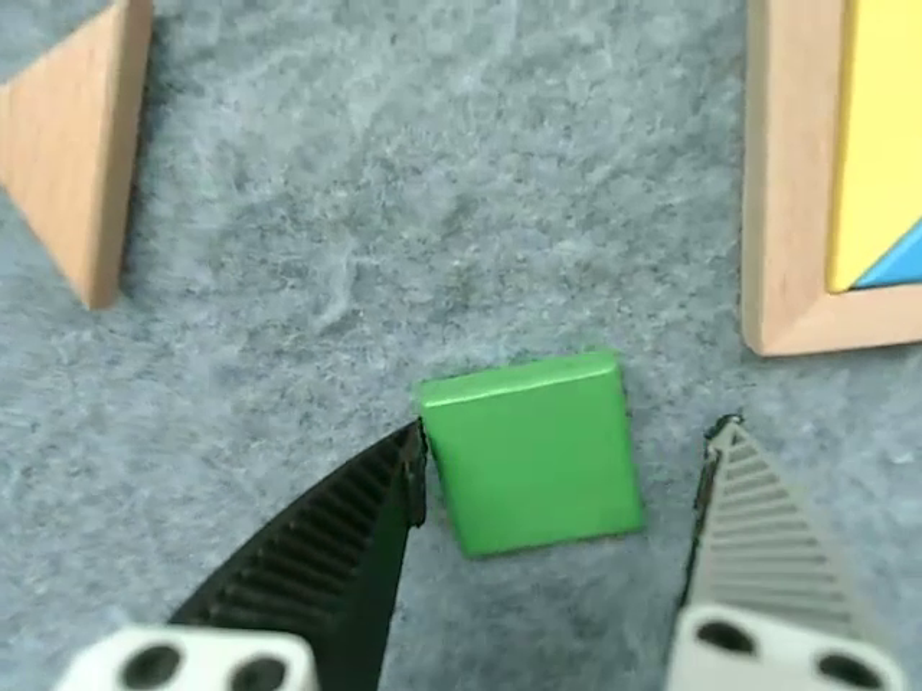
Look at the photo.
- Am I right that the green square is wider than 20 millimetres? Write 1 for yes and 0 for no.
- 1
